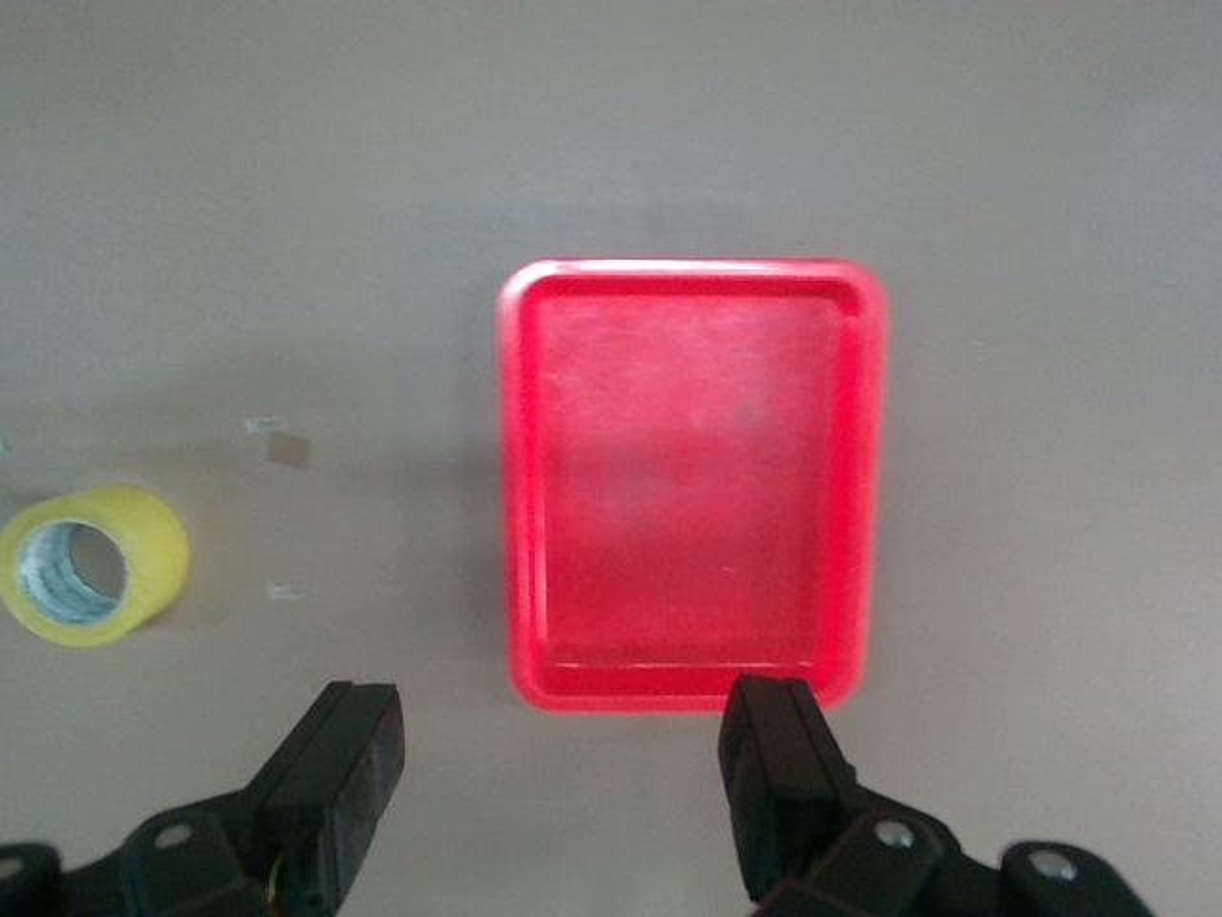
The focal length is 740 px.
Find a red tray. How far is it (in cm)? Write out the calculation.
Location: (692, 277)
Opposite edges: (691, 260), (691, 711)
Span in pixels = 711 - 260 = 451 px
Real span: about 33.1 cm
Depth = focal length * real span / span in pixels = 740 * 33.1 / 451 = 54.3 cm
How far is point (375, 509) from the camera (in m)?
0.559
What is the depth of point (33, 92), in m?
0.503
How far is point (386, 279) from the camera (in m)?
0.527
